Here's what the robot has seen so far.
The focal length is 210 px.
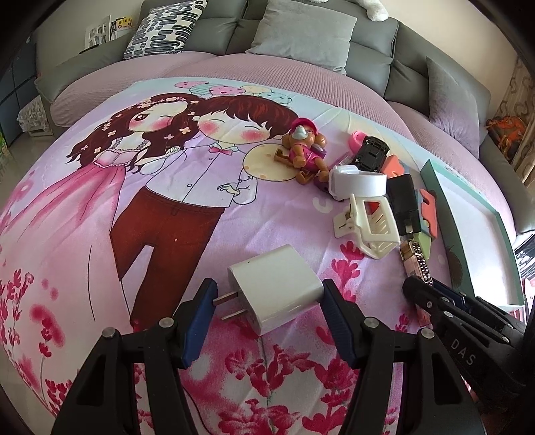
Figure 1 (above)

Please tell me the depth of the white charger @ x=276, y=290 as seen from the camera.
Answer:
Roughly 10.2 centimetres
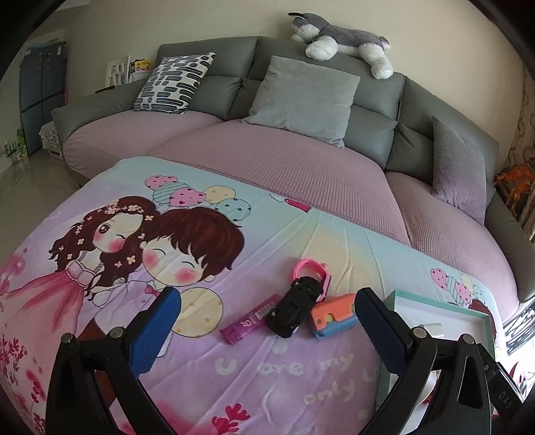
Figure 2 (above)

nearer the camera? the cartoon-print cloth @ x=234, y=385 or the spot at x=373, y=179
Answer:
The cartoon-print cloth @ x=234, y=385
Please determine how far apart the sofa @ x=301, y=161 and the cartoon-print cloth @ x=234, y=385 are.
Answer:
Roughly 52.4 centimetres
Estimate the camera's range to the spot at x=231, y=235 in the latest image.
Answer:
Roughly 29.0 centimetres
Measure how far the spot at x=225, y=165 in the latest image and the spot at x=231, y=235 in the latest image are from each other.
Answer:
Roughly 24.3 centimetres
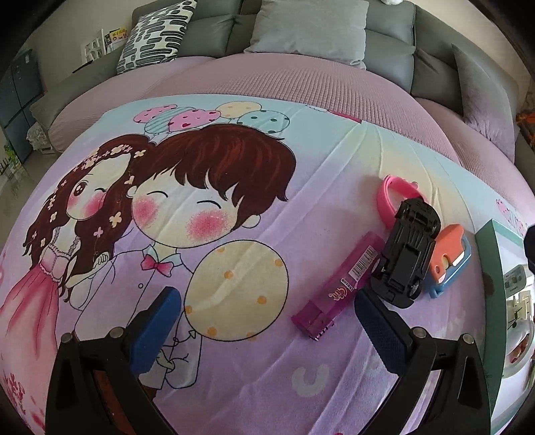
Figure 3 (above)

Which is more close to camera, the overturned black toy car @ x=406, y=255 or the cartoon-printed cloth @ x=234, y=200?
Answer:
The overturned black toy car
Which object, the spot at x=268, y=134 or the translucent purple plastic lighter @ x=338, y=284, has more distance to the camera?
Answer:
The spot at x=268, y=134
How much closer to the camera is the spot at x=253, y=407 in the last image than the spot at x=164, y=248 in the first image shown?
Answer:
5.4 centimetres
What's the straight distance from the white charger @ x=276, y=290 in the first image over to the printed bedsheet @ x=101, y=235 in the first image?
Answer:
Roughly 14.2 centimetres
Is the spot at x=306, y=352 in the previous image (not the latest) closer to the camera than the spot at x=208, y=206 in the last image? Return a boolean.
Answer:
False
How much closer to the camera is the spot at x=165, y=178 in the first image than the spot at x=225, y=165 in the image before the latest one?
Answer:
29.7 centimetres
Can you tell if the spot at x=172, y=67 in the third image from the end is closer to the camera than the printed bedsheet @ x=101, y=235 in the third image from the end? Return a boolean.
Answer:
False
